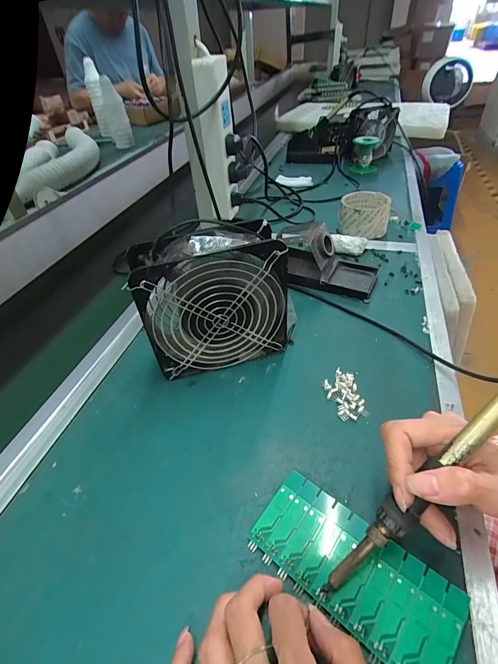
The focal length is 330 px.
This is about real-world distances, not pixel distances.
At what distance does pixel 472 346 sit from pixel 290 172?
1065mm

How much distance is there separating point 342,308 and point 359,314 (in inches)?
0.96

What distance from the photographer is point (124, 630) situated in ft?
0.75

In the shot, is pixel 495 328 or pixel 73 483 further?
pixel 495 328

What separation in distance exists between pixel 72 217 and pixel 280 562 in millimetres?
634

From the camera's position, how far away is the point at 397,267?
51.7 cm

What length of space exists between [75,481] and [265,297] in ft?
0.82

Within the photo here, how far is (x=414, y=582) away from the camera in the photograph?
0.23 meters

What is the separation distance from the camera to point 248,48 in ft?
7.12

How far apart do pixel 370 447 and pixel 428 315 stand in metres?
0.22

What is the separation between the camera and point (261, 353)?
40.0 centimetres

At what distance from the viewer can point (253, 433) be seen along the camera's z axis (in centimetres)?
33.4

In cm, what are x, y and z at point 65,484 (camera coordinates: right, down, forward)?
(-16.8, 14.0, 30.4)

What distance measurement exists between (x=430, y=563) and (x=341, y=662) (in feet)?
0.31

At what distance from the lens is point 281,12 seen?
6.177 ft

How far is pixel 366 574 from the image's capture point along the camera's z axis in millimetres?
231

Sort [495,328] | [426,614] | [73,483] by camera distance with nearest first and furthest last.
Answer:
[426,614] → [73,483] → [495,328]

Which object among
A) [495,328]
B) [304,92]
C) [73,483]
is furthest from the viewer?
[304,92]

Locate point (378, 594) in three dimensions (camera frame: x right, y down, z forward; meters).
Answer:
(0.087, 0.177, 0.224)

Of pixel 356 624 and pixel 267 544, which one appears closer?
pixel 356 624

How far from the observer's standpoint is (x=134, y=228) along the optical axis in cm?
69.5

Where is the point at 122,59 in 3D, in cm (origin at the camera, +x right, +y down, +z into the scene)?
(-63.8, -137.7, 167.4)

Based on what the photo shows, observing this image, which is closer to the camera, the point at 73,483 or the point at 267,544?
the point at 267,544
